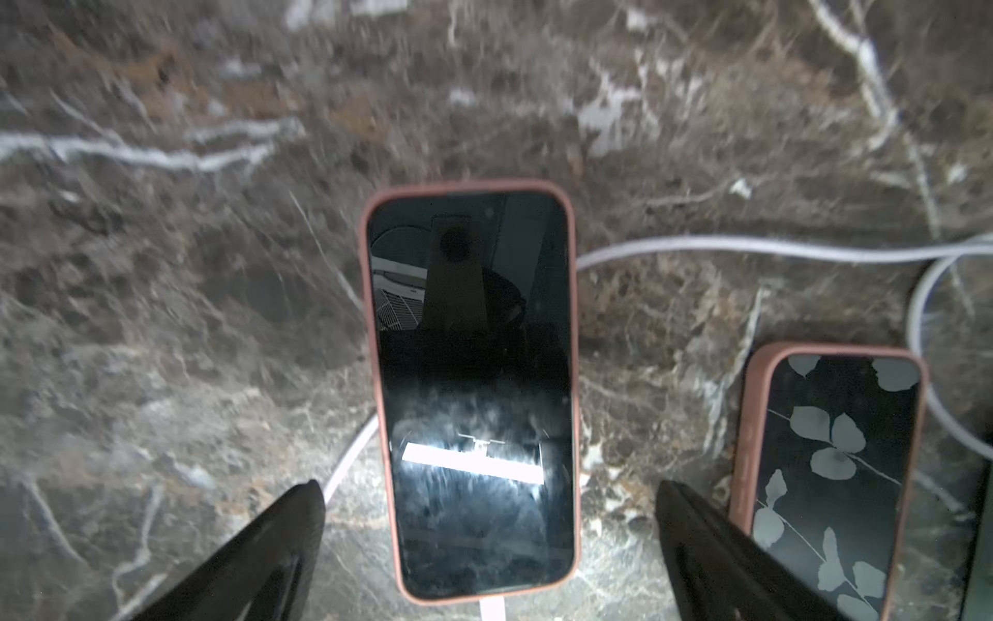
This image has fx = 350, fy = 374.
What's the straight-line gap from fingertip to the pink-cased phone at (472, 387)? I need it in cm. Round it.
4 centimeters
